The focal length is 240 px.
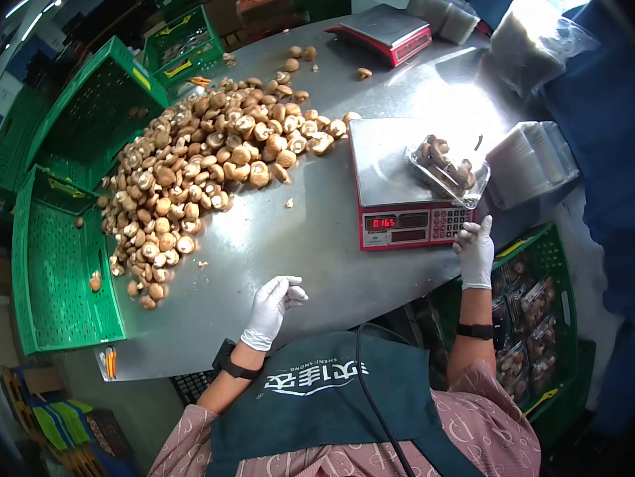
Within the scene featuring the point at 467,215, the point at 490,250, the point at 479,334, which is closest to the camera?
the point at 479,334

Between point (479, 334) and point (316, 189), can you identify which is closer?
point (479, 334)

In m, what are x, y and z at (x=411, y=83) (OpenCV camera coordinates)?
(0.317, -0.509, 0.644)

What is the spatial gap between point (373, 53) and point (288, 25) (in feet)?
5.117

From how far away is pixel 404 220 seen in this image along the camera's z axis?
1.722 ft

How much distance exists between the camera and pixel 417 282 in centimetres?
56.1

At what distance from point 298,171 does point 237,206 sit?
0.635 ft

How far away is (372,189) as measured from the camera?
1.626 ft

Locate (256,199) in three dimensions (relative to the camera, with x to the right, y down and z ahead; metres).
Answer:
(-0.166, -0.106, 0.642)

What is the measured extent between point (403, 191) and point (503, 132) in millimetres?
563

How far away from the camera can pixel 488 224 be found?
0.406 meters

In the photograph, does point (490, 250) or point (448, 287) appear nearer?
point (490, 250)

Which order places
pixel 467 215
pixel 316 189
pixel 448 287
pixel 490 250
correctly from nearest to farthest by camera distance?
pixel 490 250 < pixel 467 215 < pixel 316 189 < pixel 448 287

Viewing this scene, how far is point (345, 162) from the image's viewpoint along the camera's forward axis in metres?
0.618

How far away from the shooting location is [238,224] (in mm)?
636

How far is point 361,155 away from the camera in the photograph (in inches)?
19.93

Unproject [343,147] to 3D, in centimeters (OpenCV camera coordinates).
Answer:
(7.4, -24.8, 63.6)

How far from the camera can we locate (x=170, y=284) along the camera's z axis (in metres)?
0.626

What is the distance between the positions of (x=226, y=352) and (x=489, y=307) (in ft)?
1.689

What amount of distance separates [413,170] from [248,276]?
471mm

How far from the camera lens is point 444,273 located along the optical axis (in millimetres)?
560

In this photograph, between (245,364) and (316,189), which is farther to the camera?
(316,189)

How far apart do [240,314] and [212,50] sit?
1.004 metres
